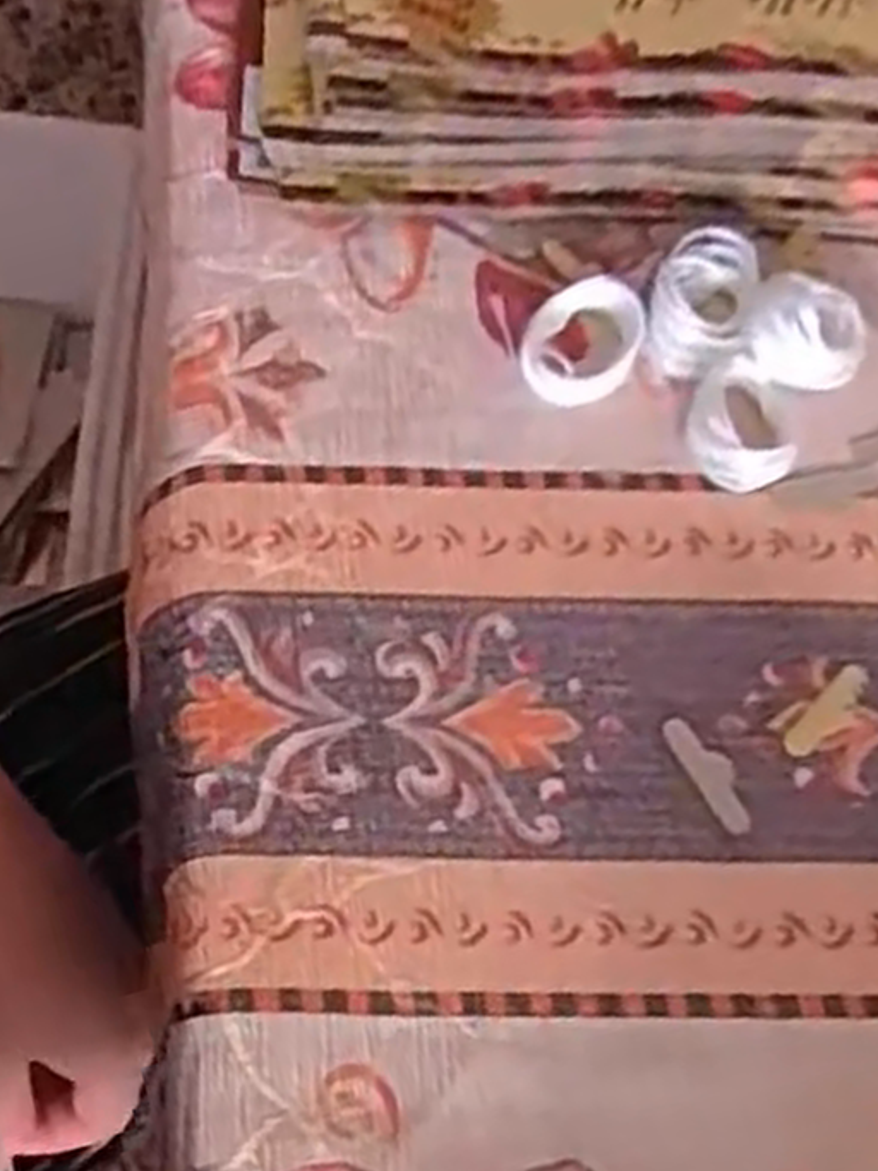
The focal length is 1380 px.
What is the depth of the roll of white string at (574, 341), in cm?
33.1
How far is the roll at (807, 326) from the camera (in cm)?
33.0
